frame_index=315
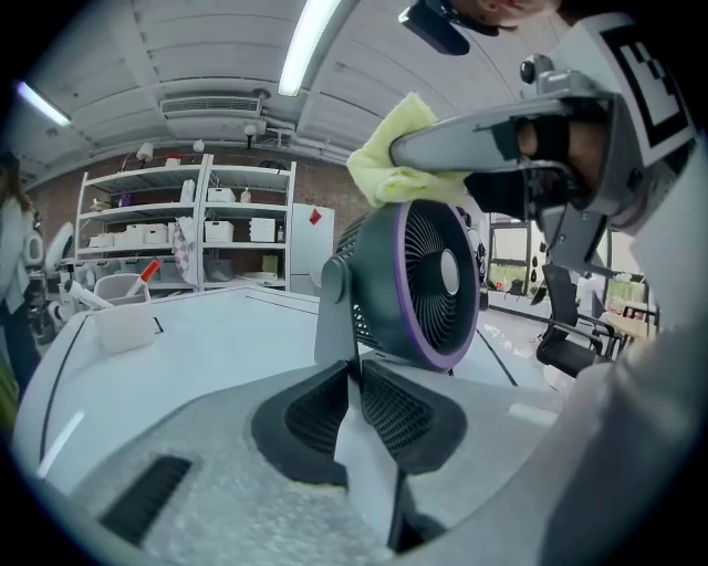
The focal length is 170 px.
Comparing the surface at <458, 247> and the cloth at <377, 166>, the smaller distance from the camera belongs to the cloth at <377, 166>.
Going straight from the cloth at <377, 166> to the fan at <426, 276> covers 0.095 metres.
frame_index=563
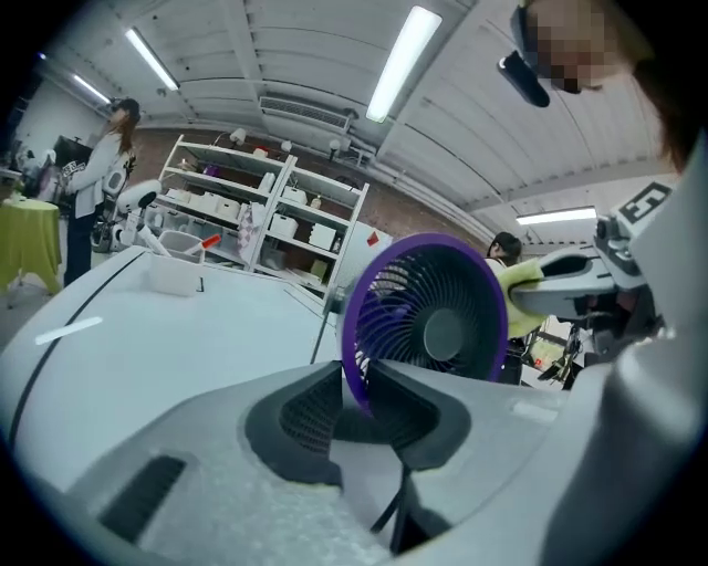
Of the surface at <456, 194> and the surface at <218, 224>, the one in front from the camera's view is the surface at <218, 224>.
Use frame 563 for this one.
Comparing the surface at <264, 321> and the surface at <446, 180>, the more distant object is the surface at <446, 180>.
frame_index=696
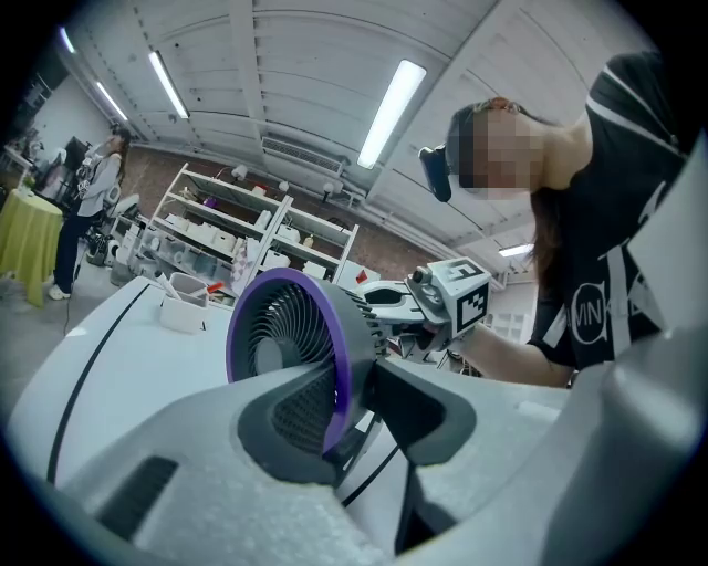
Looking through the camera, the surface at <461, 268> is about 0.202 metres away.
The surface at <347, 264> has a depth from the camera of 2.159 metres.
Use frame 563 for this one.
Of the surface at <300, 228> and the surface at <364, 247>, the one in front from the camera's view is the surface at <364, 247>.
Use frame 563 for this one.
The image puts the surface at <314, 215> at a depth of 1.939 metres.
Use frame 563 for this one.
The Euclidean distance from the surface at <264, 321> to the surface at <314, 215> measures 1.894 metres.
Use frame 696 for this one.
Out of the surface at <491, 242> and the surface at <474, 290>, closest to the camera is the surface at <474, 290>.
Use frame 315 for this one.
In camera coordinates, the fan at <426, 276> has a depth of 0.131 metres.
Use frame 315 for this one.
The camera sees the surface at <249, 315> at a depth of 0.312 metres.
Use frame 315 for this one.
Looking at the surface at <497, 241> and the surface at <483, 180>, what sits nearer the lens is the surface at <483, 180>.
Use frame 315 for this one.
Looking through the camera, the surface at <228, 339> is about 0.209 metres away.
